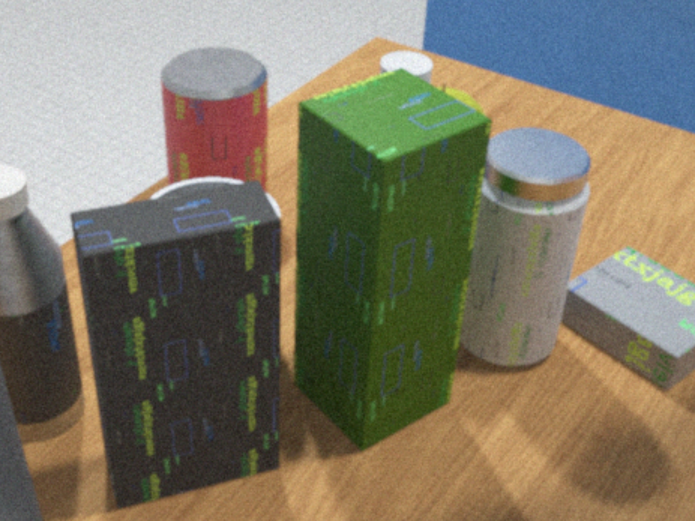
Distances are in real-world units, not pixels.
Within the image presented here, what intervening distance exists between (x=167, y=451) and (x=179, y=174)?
25.3cm

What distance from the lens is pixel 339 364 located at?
549mm

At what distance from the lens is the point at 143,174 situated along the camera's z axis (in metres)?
2.39

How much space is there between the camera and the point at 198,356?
48.1 cm

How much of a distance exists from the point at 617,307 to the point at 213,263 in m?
0.29

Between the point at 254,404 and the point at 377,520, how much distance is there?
0.294 feet

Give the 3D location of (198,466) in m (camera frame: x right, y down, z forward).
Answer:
(-0.078, 0.108, 0.528)

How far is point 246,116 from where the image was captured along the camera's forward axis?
68.0 centimetres

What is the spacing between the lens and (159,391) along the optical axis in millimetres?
485

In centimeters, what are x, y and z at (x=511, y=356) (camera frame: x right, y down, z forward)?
(9.9, 5.8, 61.4)

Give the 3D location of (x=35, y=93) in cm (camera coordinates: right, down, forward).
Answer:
(-84.6, -45.1, 268.3)

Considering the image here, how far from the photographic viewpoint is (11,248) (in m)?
0.49

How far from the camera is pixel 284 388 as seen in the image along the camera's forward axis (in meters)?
0.60

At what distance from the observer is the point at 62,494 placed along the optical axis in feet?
1.74

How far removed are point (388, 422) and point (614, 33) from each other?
576mm

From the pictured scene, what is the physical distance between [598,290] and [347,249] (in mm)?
216

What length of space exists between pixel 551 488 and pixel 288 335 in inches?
7.36

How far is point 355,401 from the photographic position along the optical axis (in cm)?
55.1
